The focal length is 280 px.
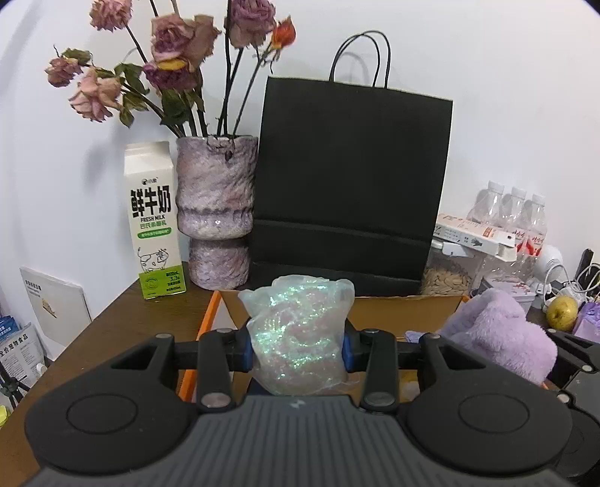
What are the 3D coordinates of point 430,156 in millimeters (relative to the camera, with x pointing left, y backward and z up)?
(-171, -322, 121)

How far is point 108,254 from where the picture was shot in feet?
1.89

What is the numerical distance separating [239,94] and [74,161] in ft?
1.49

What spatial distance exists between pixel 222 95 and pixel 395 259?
39.3 centimetres

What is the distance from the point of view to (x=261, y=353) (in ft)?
0.34

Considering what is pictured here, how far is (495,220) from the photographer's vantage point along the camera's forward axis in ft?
1.40

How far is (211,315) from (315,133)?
253 millimetres

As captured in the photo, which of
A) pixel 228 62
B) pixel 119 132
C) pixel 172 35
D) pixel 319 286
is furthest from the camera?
pixel 119 132

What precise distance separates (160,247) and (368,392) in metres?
0.39

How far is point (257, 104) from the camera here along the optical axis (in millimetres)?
424

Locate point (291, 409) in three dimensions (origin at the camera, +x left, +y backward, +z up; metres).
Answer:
(0.002, -0.056, -0.036)

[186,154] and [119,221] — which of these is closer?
[186,154]

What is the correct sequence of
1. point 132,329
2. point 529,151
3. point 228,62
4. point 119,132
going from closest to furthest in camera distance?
point 228,62, point 132,329, point 529,151, point 119,132

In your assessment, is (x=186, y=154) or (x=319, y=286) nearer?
(x=319, y=286)

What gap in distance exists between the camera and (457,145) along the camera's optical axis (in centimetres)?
41.3

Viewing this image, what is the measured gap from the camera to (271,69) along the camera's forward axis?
39.9cm

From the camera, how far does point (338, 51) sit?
1.190 ft

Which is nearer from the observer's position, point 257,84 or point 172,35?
point 172,35

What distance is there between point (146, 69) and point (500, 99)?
22.26 inches

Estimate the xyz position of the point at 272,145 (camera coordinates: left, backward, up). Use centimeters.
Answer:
(3.4, -35.0, 13.7)

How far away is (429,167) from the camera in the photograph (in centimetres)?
32.8

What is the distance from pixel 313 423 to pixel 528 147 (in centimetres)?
60.7

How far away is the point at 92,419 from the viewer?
1.59 inches
